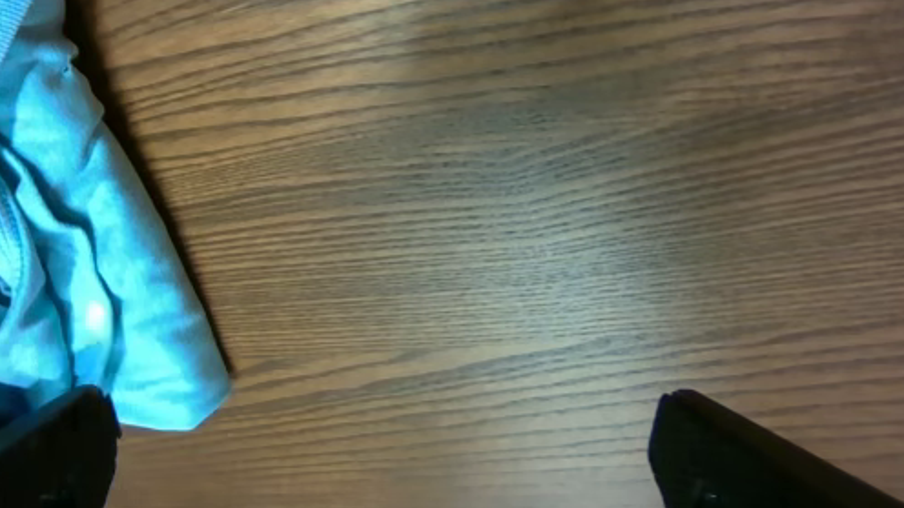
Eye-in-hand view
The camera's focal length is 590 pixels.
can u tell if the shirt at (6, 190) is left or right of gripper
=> Left
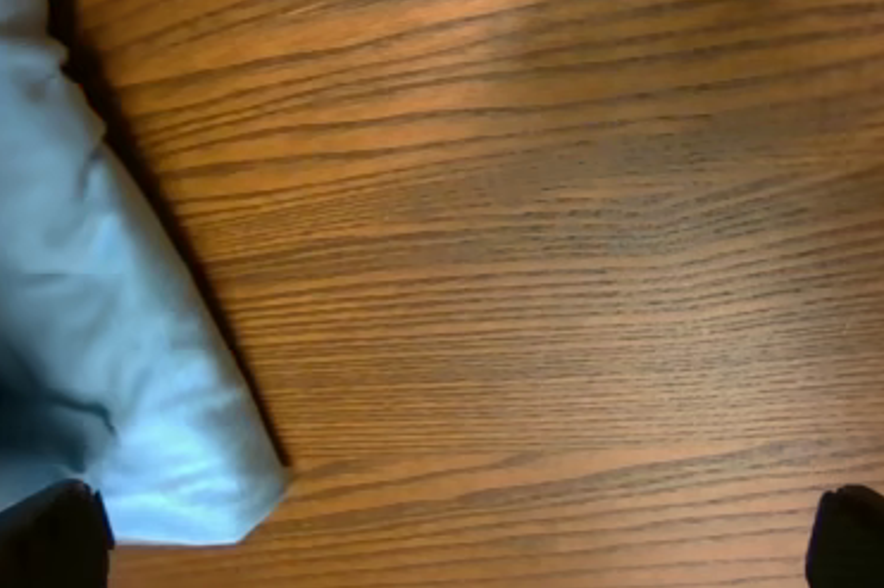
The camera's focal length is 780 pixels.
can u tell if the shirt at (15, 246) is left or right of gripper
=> Left
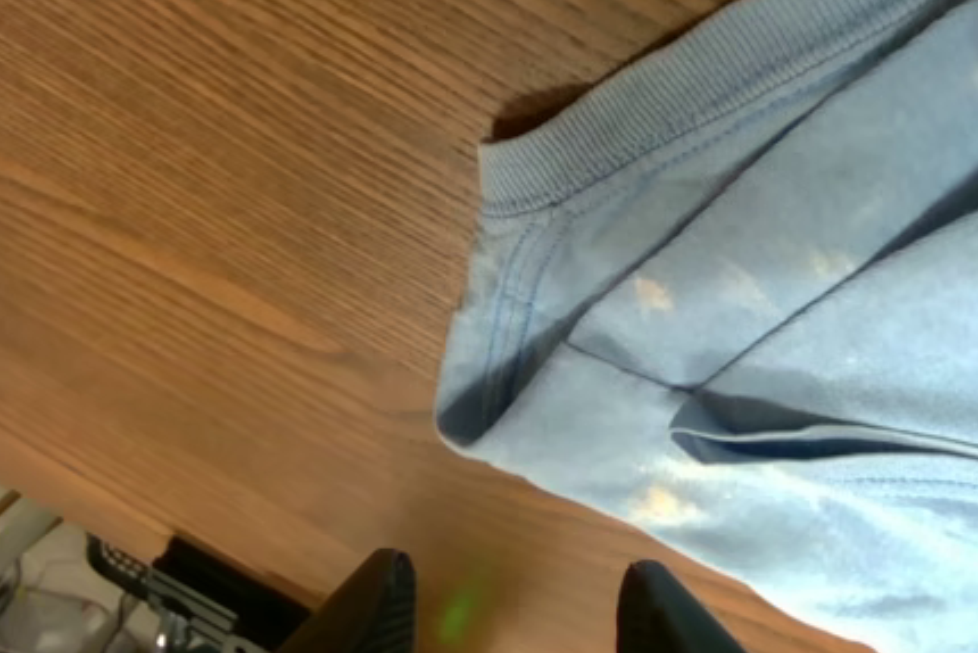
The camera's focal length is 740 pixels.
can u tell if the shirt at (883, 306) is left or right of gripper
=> Right
